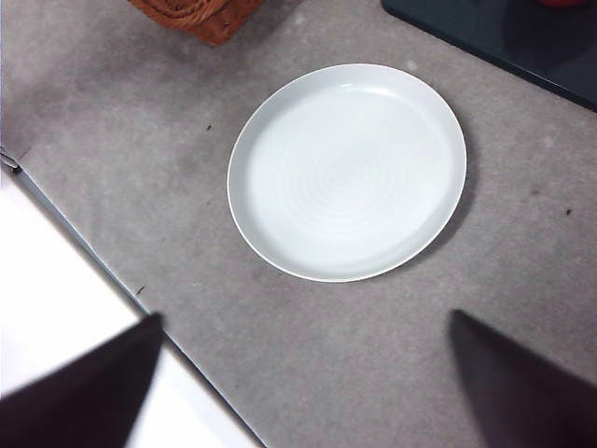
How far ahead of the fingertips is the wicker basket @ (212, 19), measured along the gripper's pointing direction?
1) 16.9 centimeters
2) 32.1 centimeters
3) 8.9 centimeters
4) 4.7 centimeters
2
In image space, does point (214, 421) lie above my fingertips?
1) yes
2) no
2
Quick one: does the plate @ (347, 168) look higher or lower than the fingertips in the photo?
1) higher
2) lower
1
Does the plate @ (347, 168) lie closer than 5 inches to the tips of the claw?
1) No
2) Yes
1
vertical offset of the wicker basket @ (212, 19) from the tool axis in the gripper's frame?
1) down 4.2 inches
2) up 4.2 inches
2
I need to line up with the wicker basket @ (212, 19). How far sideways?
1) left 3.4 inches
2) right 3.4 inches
1
